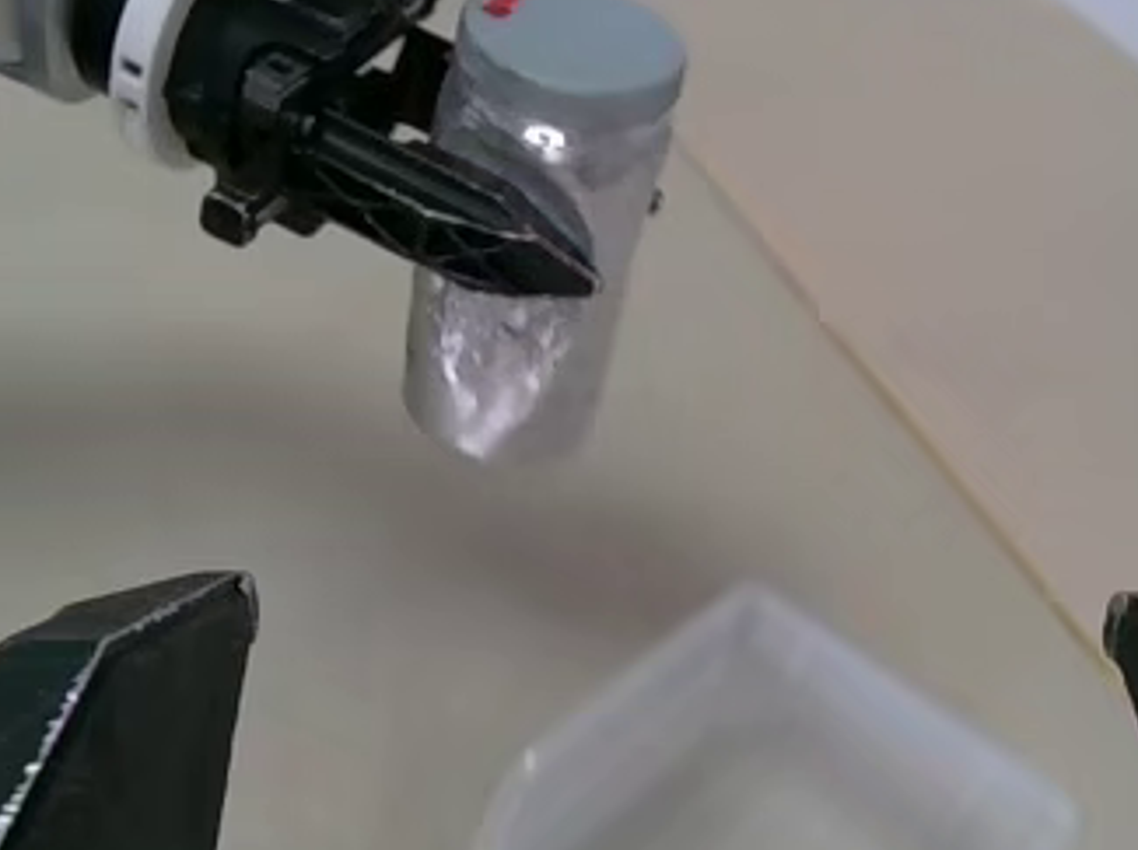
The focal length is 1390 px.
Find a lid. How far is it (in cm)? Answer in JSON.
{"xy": [576, 50], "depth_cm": 30.5}
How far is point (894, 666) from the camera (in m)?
0.40
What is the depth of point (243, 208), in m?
0.33
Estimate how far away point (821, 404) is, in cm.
50.8
